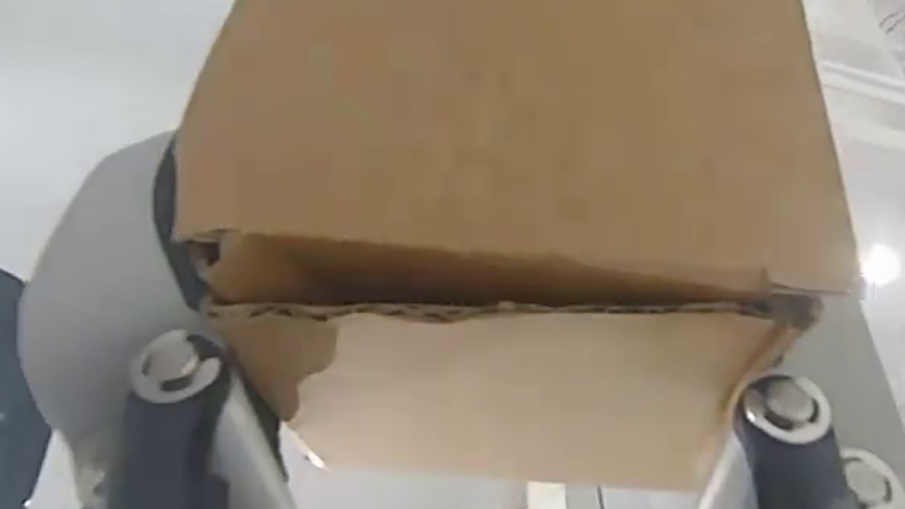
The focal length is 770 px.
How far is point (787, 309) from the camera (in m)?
0.084
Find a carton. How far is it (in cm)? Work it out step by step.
Pixel: (514, 151)
Edge pixels: (178, 161), (845, 186)
Size in the image = √((845 − 178)² + (186 − 161)²) = 667 px
Physical size ≈ 7.7 cm
Distance = focal length × physical size / size in the image = 770 × 7.7 / 667 = 8.9 cm
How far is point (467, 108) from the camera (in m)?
0.094
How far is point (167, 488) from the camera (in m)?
0.076
